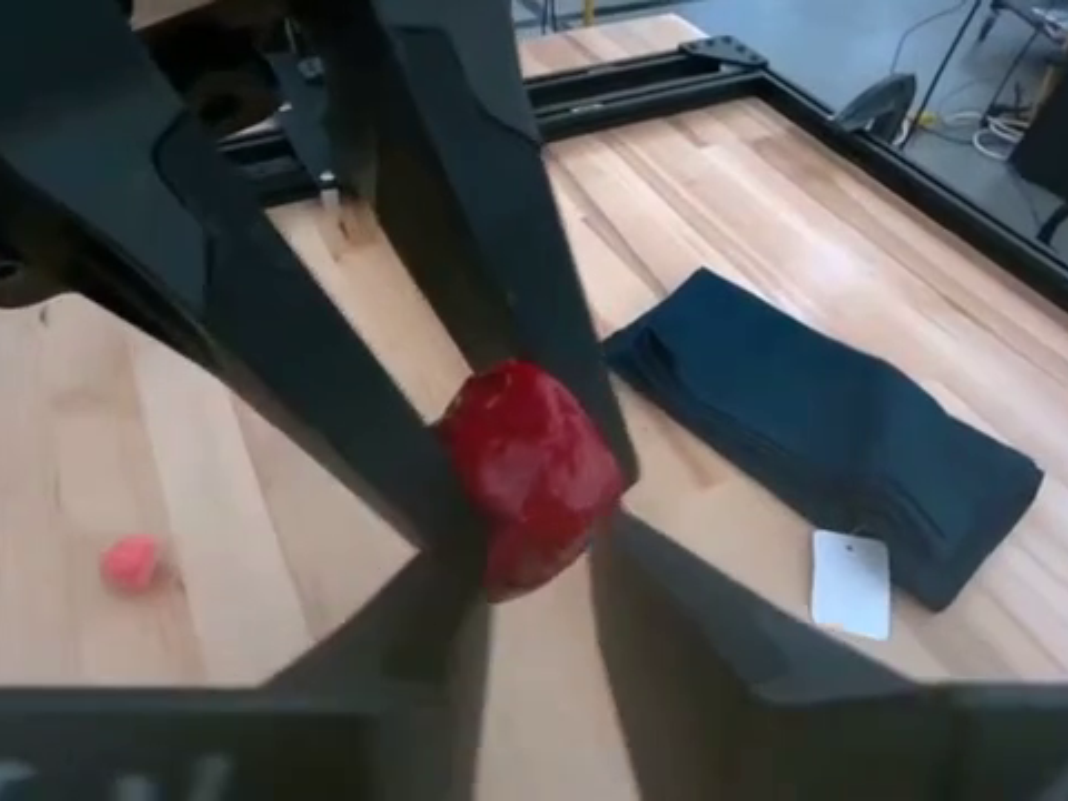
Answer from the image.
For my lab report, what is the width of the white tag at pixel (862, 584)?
3.9 centimetres
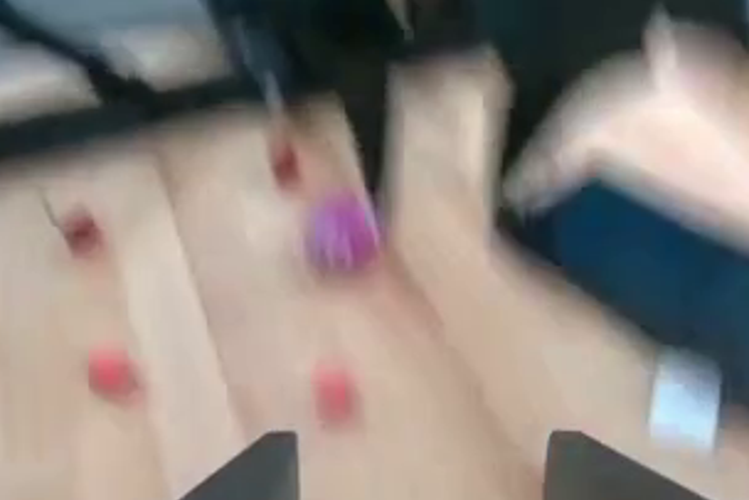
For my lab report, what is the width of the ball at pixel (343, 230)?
5.0 centimetres
